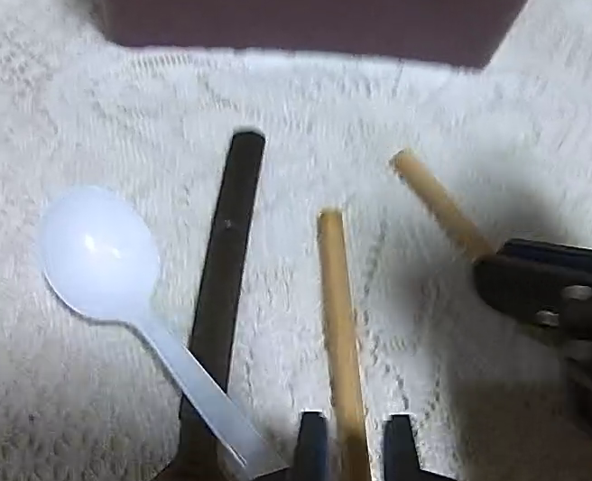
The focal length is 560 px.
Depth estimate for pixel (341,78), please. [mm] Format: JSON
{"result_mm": 223}
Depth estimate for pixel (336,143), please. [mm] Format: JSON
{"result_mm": 203}
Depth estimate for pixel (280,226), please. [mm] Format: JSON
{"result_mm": 181}
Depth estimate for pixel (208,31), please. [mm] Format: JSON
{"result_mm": 212}
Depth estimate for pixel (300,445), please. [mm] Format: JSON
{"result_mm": 103}
